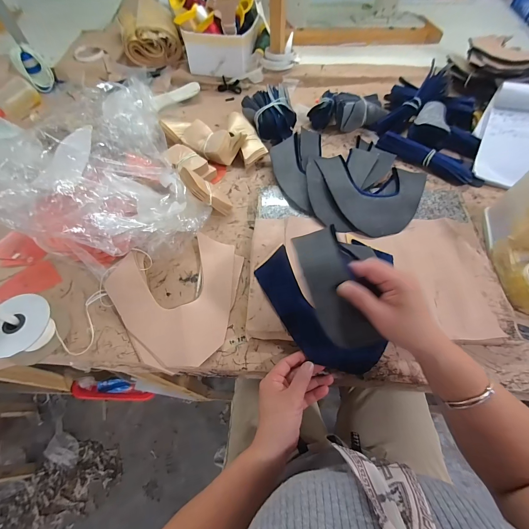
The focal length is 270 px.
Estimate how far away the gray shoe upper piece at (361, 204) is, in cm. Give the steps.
Opposite edges: (314, 162), (425, 185)
Real span ~ 22.3 cm
Span in pixels = sqrt((425 - 314)**2 + (185 - 162)**2) = 113 px
Distance from the camera = focal length * real span / span in pixels = 270 * 22.3 / 113 = 53.3 cm
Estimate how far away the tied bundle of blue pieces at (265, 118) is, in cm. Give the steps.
Opposite edges: (259, 90), (283, 140)
Real span ~ 12.9 cm
Span in pixels = sqrt((283 - 259)**2 + (140 - 90)**2) = 55 px
Distance from the camera = focal length * real span / span in pixels = 270 * 12.9 / 55 = 63.3 cm
